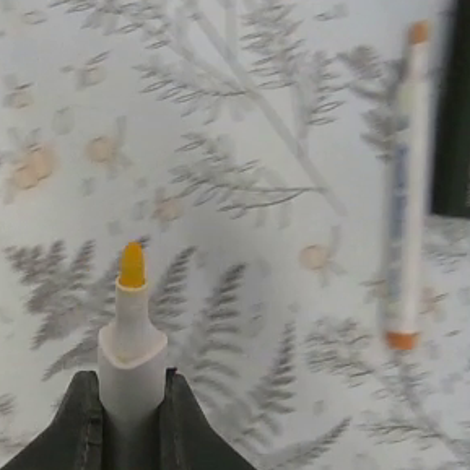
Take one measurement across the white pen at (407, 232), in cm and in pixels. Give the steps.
True size ≈ 11.4 cm
Edges: (401, 349), (419, 21)
Apparent size = √((419 - 401)² + (349 - 21)²) = 328 px
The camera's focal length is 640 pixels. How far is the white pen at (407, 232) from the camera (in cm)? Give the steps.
Distance = focal length × true size / apparent size = 640 × 11.4 / 328 = 22.2 cm
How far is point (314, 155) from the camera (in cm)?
23.0
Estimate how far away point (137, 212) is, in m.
0.239
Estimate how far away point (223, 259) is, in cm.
23.9
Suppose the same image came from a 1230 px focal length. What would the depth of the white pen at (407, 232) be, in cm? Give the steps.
Distance = focal length × true size / apparent size = 1230 × 11.4 / 328 = 42.8 cm
